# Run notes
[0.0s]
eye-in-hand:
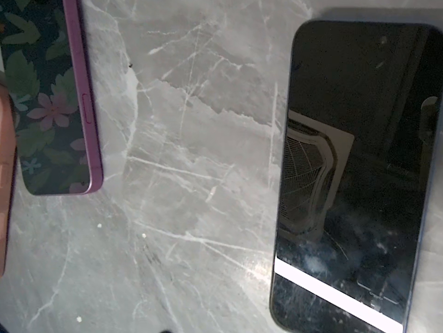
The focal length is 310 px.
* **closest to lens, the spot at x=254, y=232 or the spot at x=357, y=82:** the spot at x=357, y=82
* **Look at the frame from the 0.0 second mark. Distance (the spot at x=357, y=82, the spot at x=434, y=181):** 5cm
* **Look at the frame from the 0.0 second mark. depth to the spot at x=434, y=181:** 12cm
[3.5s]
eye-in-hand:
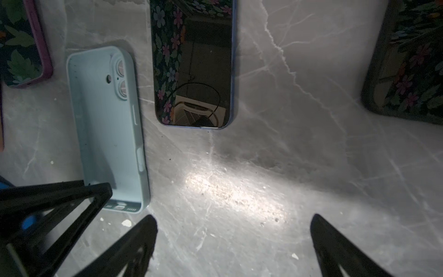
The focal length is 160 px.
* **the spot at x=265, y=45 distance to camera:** 12cm
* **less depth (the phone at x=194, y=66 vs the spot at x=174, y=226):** the phone at x=194, y=66
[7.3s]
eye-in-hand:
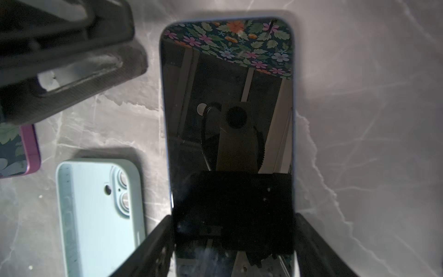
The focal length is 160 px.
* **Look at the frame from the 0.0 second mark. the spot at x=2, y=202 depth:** 30cm
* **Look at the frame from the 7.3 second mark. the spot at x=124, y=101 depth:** 11cm
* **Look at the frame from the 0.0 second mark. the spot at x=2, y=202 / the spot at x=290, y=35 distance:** 25cm
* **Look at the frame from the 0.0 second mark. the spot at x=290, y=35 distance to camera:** 15cm
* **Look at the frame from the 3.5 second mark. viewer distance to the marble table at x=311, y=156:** 12cm
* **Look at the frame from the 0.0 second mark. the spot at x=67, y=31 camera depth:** 23cm
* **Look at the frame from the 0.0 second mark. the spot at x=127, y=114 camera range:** 22cm
